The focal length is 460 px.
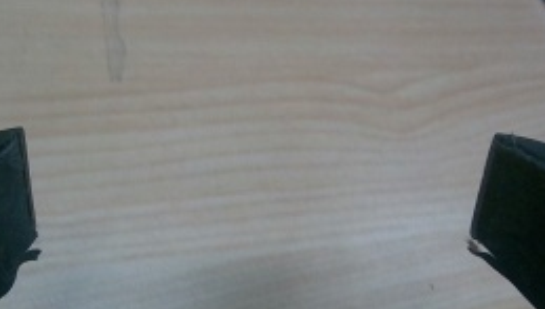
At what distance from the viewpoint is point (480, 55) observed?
0.257m

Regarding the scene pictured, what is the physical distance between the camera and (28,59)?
0.190 m

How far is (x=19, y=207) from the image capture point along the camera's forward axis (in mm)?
79

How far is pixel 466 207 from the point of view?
180 millimetres

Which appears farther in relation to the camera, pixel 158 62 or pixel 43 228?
pixel 158 62

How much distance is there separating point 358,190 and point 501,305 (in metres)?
0.056

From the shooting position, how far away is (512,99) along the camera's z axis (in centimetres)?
23.3

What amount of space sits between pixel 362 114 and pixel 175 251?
105 millimetres

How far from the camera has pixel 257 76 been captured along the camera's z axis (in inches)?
8.33

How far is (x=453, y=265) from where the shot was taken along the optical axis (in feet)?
0.530

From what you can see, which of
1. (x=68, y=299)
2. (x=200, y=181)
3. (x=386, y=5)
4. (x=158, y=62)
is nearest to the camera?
(x=68, y=299)

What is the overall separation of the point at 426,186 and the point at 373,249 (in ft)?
0.130

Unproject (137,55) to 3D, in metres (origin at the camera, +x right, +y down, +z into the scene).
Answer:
(-0.063, -0.046, 0.206)

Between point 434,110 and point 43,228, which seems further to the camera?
point 434,110

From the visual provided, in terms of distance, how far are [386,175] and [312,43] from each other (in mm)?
89

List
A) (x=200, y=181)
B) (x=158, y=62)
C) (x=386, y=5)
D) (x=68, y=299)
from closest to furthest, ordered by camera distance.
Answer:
1. (x=68, y=299)
2. (x=200, y=181)
3. (x=158, y=62)
4. (x=386, y=5)

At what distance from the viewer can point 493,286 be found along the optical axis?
0.159 m

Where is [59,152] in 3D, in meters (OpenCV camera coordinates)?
(-0.078, -0.001, 0.160)

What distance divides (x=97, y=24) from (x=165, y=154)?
9.4 cm

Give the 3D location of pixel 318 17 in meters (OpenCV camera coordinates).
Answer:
(0.025, -0.077, 0.258)

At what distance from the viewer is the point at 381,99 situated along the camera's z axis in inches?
8.49

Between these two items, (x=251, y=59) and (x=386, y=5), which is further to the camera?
(x=386, y=5)

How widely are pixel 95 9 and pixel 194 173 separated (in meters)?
0.121
